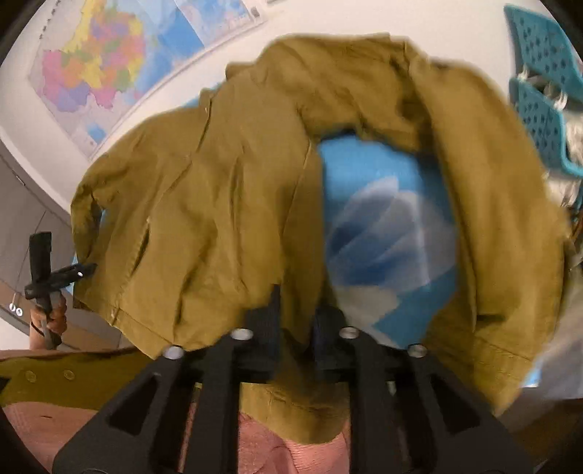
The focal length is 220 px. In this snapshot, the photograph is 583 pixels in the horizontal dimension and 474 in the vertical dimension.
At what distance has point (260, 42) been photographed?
1.082ft

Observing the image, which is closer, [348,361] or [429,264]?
[348,361]

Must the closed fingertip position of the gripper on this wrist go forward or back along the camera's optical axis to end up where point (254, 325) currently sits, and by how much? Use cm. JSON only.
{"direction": "back", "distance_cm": 4.6}

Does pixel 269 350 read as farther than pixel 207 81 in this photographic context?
No

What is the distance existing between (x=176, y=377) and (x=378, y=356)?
2.55 inches

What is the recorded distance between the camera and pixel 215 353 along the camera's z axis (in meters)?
0.06

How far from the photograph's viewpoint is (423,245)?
0.12m

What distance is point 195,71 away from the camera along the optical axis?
40.1 cm

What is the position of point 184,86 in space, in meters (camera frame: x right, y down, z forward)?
(-0.270, -0.375, 0.434)

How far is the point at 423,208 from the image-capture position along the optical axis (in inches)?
4.93

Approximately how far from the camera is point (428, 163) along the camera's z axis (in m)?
0.14

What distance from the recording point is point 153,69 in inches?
15.13

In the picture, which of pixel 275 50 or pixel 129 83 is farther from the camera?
pixel 129 83

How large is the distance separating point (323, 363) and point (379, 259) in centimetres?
7.5

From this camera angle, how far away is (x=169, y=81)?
1.399 feet

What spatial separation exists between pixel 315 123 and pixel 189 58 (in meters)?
0.45

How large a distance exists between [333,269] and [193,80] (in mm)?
551

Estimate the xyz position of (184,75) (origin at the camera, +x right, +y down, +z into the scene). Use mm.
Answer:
(-269, -401, 412)

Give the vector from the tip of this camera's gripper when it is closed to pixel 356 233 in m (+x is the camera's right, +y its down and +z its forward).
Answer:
(0.041, -0.037, 0.010)

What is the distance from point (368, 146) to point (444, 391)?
0.583 feet

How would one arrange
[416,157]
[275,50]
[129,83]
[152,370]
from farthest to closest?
[129,83], [275,50], [416,157], [152,370]

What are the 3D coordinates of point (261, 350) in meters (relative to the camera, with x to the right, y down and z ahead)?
(-0.010, 0.041, 0.072)

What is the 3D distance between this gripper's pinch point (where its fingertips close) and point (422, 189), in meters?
0.11

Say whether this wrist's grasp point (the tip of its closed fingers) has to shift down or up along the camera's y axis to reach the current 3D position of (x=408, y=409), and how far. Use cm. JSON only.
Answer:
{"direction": "down", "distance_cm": 2.0}

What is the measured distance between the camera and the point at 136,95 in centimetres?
44.3

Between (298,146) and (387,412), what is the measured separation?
192mm

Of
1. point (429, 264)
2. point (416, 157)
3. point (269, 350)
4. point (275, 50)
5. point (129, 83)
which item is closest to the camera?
point (269, 350)
